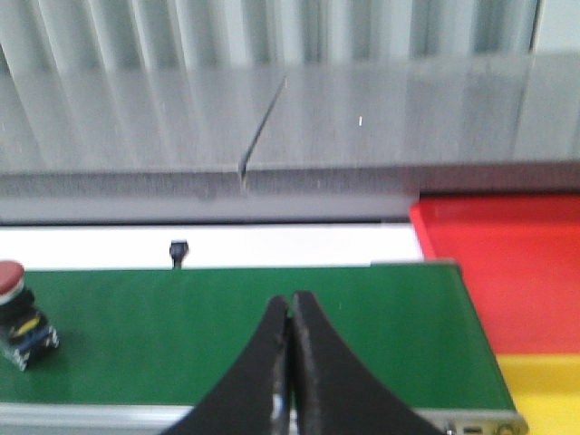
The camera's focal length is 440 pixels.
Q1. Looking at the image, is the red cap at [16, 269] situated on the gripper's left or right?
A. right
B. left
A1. B. left

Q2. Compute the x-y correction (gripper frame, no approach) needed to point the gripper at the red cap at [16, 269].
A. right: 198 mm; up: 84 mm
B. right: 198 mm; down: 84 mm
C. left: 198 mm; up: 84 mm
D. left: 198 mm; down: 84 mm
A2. D. left: 198 mm; down: 84 mm

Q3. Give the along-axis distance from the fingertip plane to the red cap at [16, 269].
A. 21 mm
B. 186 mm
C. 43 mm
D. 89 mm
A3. B. 186 mm

